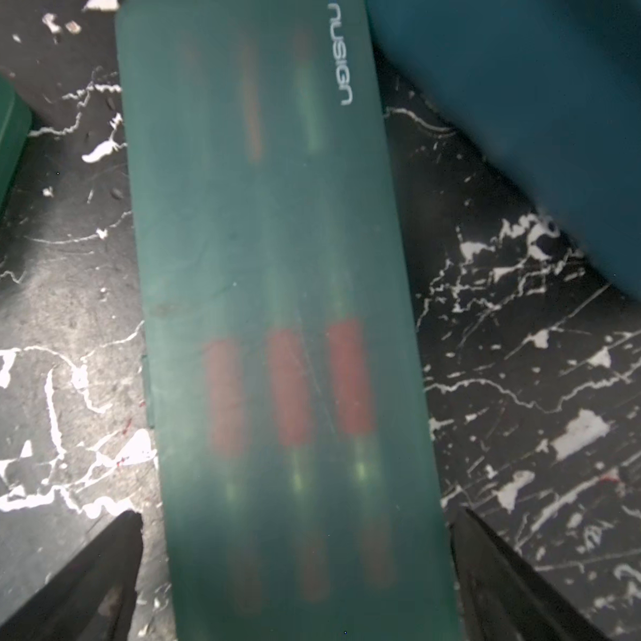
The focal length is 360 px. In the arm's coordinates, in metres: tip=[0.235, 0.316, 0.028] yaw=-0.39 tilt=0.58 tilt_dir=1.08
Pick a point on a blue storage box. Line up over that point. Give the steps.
Blue storage box: at (632, 138)
Spot straight below the gripper: (299, 529)
Gap right in the picture: about 0.068 m
Gap up in the picture: about 0.085 m
Picture right, in the arm's axes = (cos(yaw), sin(yaw)) = (cos(-0.39), sin(-0.39)) = (0.925, -0.380)
Picture up, in the arm's axes = (-sin(yaw), cos(yaw)) = (0.380, 0.925)
Move = gap right * picture right + gap up * picture up = 0.068 * (0.925, -0.380) + 0.085 * (0.380, 0.925) = (0.095, 0.053) m
Goal = tip + move = (0.235, 0.316) + (0.095, 0.053) = (0.330, 0.369) m
Distance to move = sqrt(0.095^2 + 0.053^2) = 0.109 m
Lined up already (within 0.02 m)? 0.109 >= 0.02, so no
